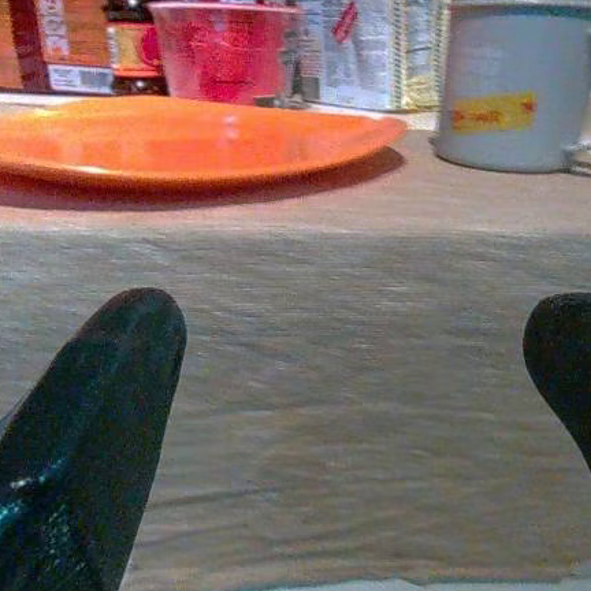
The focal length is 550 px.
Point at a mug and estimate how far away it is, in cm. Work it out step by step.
Location: (524, 54)
Edge pixels: (544, 172), (556, 0)
Span in pixels = √((556 - 544)² + (172 - 0)²) = 172 px
Actual span ≈ 8.1 cm
Distance from the camera = focal length · actual span / span in pixels = 550 · 8.1 / 172 = 25.9 cm
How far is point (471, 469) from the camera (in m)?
0.258
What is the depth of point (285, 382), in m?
0.226
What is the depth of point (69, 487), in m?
0.058
